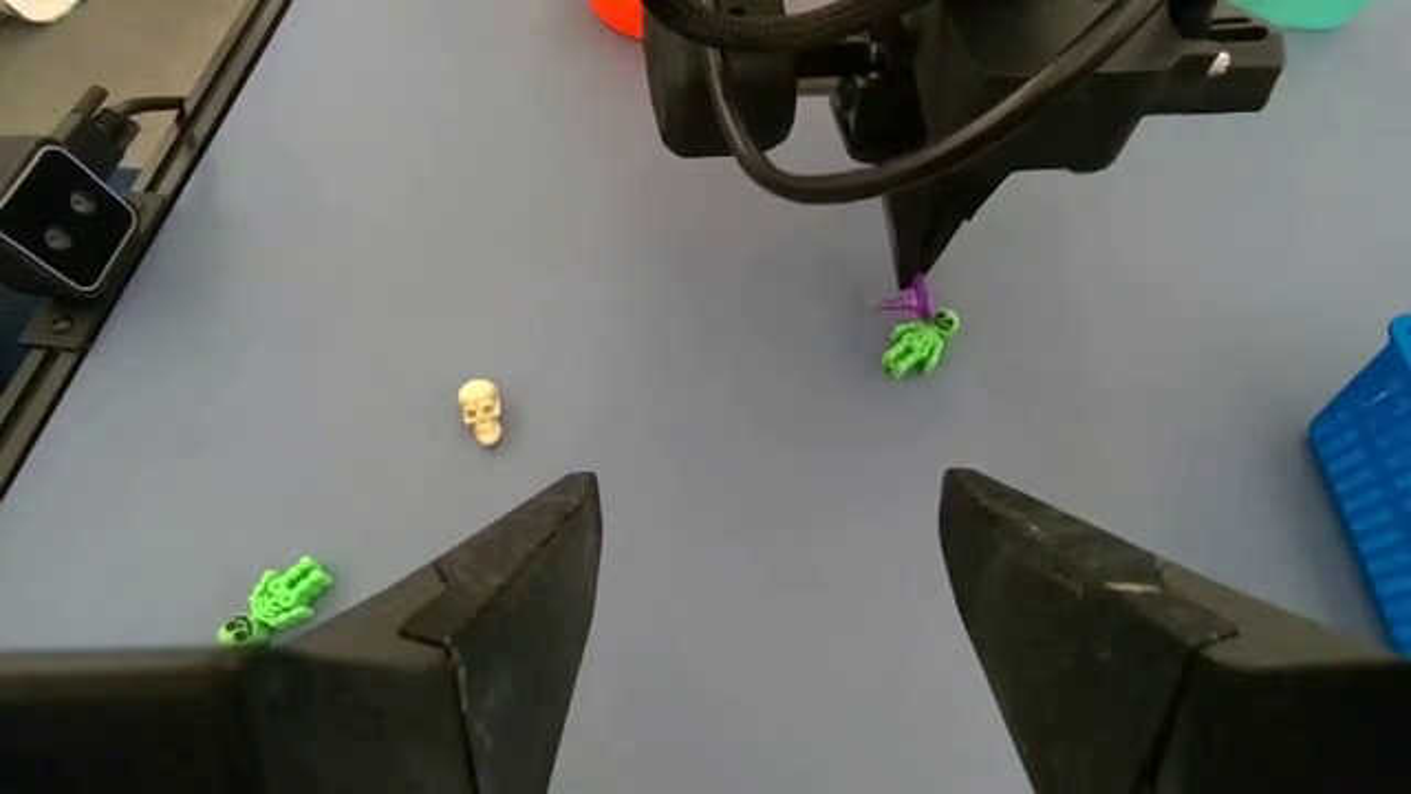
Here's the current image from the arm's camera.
**Question:** Which direction, left or right, would you tug the cream skull to get it nearer the middle of the image?
**Answer:** right

**Question:** A box must be placed so both the green skeleton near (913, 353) and the cream skull are to its left in the image. Which one should it sit just beside, the green skeleton or the cream skull?
**Answer:** the green skeleton

